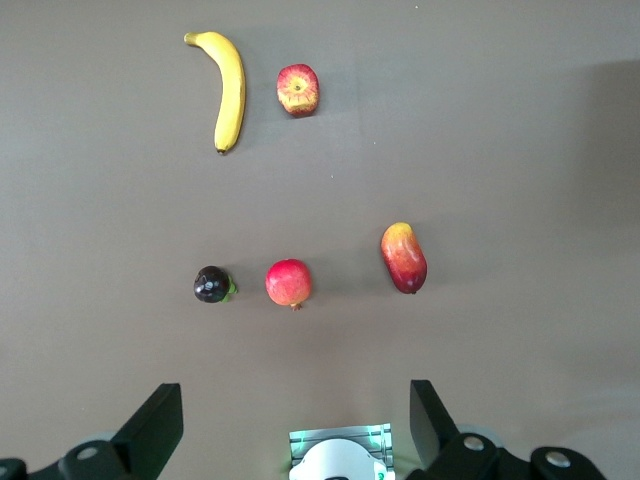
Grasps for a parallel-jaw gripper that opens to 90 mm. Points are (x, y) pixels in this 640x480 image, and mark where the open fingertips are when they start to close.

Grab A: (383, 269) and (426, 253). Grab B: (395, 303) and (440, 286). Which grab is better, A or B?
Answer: A

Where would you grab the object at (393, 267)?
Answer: [[381, 268], [426, 249]]

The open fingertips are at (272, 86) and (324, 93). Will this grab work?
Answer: Yes

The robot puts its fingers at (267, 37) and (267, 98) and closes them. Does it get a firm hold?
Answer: No

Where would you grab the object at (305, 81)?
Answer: [[273, 100], [324, 82]]

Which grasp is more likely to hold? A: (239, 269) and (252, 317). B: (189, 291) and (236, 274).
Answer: B

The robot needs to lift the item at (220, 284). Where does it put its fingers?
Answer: [[196, 266], [231, 299]]

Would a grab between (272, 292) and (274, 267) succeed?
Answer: No

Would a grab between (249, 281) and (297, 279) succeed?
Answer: No

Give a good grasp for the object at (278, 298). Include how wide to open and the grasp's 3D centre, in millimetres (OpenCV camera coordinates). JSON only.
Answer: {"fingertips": [[263, 272], [315, 289]], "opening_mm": 90, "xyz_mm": [-56, 61, 651]}

